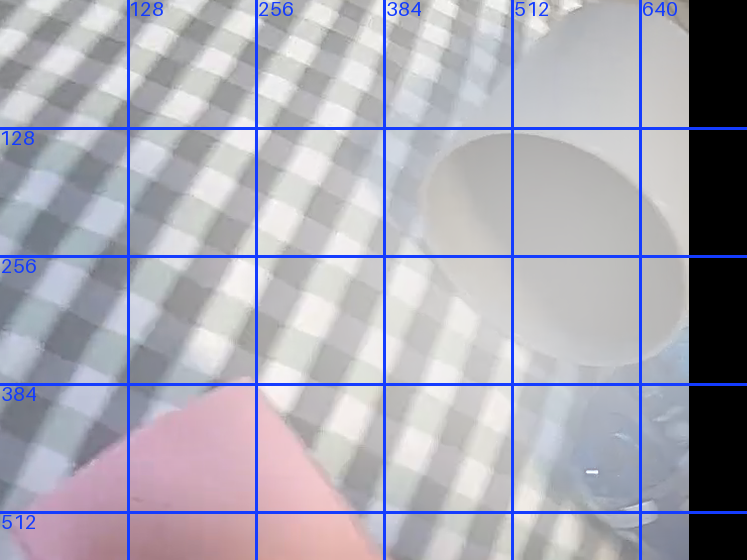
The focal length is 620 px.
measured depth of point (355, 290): 16 centimeters
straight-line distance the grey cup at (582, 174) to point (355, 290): 10 centimeters
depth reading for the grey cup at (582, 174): 20 centimeters
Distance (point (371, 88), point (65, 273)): 11 centimeters
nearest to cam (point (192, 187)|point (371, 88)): point (192, 187)
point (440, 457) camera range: 15 centimeters
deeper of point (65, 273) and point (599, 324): point (599, 324)
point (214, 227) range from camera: 15 centimeters
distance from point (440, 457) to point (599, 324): 6 centimeters
